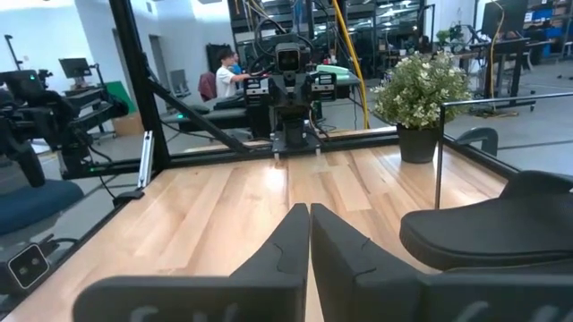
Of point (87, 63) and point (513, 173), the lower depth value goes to point (513, 173).
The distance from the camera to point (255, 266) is 61 millimeters.
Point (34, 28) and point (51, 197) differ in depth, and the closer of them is point (51, 197).
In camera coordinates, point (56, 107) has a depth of 674 millimeters.
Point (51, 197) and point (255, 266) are 2000 millimeters apart.
